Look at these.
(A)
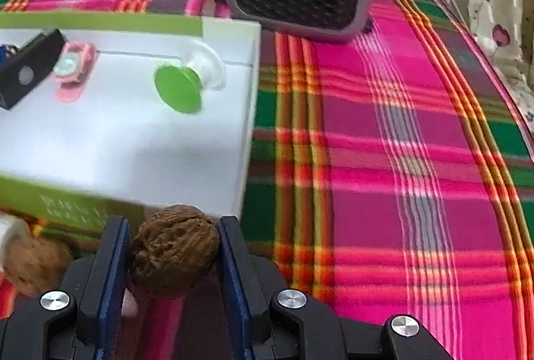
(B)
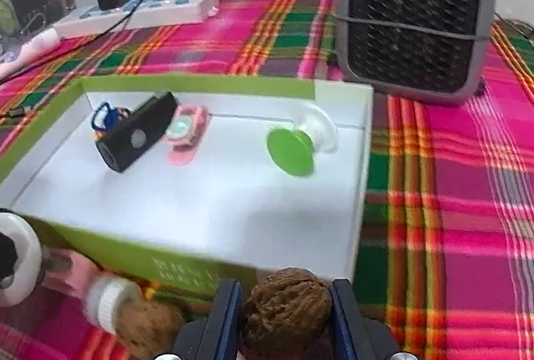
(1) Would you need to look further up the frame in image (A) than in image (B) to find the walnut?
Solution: Yes
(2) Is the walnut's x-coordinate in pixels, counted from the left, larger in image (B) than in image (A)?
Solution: Yes
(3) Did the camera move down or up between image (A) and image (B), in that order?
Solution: Up
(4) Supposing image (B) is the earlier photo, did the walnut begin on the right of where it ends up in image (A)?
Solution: Yes
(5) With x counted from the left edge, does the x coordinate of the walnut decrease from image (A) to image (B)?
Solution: No
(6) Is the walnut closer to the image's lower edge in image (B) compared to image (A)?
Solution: Yes
